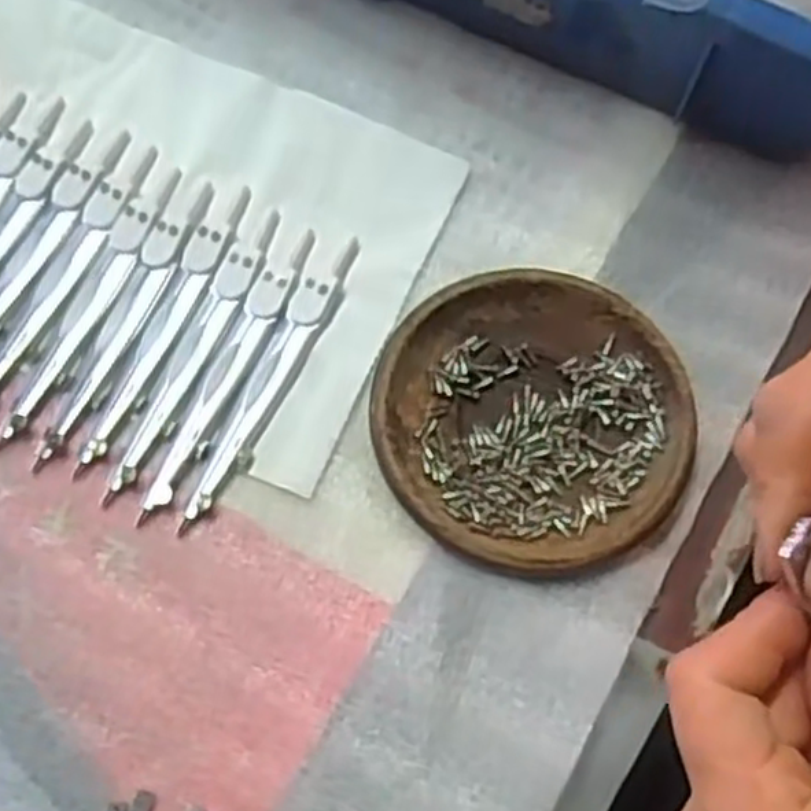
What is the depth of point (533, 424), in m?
0.348
